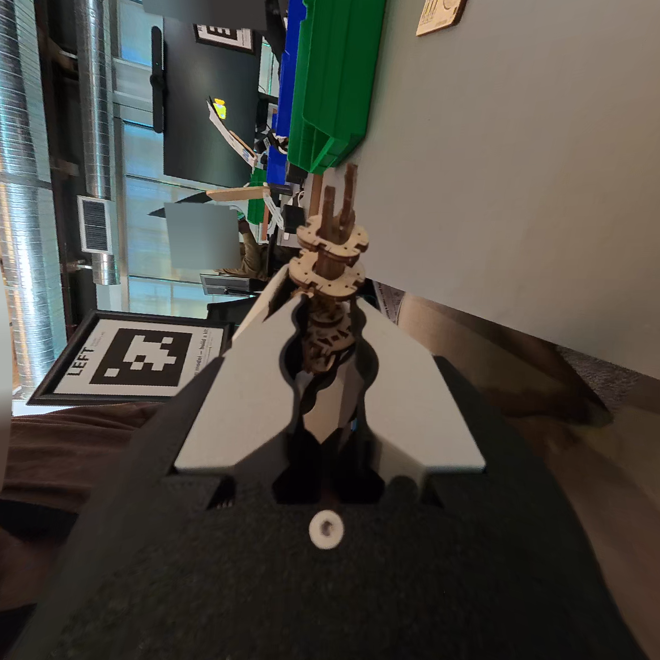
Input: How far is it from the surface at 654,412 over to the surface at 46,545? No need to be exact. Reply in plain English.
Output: Measured point to point, the surface at 654,412 and the surface at 46,545 are 17 inches apart.
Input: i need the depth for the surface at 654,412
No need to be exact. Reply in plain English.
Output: The depth of the surface at 654,412 is 7 inches.
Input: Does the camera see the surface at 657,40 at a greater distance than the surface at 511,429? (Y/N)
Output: Y.
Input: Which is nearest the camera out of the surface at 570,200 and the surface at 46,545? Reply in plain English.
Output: Comparing how far the surface at 570,200 and the surface at 46,545 are from the camera, the nearer is the surface at 570,200.
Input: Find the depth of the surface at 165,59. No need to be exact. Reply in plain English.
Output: The camera depth at the surface at 165,59 is 121 inches.
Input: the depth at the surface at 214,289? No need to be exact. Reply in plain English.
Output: The surface at 214,289 is at a depth of 79 inches.
